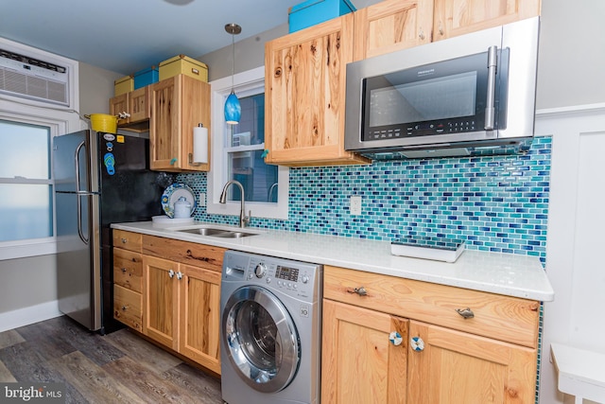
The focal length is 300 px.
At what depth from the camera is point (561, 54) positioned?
4.55 feet

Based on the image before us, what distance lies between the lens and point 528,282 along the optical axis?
102cm

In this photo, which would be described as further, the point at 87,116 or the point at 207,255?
the point at 87,116

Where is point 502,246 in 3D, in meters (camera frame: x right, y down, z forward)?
(1.00, 0.22, 1.49)

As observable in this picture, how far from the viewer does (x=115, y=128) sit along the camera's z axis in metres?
2.85

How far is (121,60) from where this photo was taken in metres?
2.93

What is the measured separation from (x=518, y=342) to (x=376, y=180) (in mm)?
1108

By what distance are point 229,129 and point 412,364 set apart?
2.36 metres

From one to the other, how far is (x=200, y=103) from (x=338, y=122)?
160cm

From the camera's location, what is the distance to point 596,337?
1326 mm

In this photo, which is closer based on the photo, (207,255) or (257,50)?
(207,255)

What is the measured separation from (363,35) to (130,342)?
2742 millimetres

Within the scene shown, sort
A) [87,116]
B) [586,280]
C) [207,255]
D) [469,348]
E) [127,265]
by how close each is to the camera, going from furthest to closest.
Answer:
[87,116] → [127,265] → [207,255] → [586,280] → [469,348]

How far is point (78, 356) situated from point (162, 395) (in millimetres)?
888

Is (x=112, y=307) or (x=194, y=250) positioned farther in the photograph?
(x=112, y=307)

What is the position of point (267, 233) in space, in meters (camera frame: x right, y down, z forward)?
(-0.26, 0.23, 2.21)

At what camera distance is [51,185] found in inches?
114

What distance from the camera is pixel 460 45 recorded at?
4.10 feet

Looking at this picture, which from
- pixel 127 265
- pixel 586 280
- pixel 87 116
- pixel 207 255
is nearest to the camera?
pixel 586 280

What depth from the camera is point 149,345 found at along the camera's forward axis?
233 cm

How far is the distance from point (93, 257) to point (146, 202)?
0.62 meters

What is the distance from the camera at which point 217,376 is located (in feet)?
6.18

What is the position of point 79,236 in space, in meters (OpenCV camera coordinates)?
(-1.86, 0.28, 2.49)
